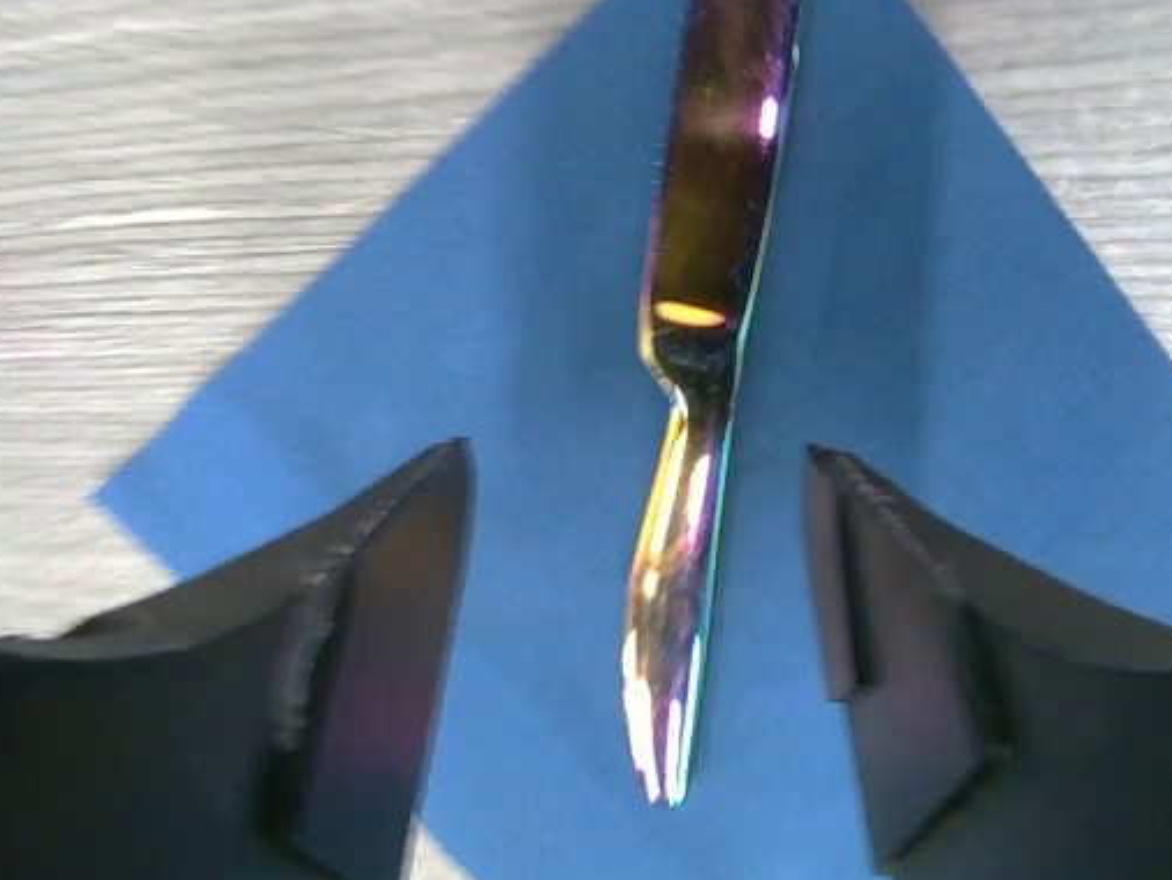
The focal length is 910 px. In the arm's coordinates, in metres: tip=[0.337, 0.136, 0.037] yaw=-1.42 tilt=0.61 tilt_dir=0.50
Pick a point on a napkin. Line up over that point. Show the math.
Napkin: at (946, 336)
Going straight down, the gripper lands at: (663, 432)
Gap right in the image ≈ 0.049 m
Gap up in the image ≈ 0.020 m
Image right, in the arm's axes = (cos(yaw), sin(yaw)) = (cos(-1.42), sin(-1.42)) = (0.150, -0.989)
Image up, in the arm's axes = (-sin(yaw), cos(yaw)) = (0.989, 0.150)
Move = gap right × image right + gap up × image up = 0.049 × (0.150, -0.989) + 0.020 × (0.989, 0.150) = (0.027, -0.045) m
Goal = tip + move = (0.337, 0.136) + (0.027, -0.045) = (0.364, 0.091) m
Length of the move = √(0.027² + (-0.045)²) = 0.052 m
Lined up to begin with (within 0.02 m)? 0.052 ≥ 0.02, so no
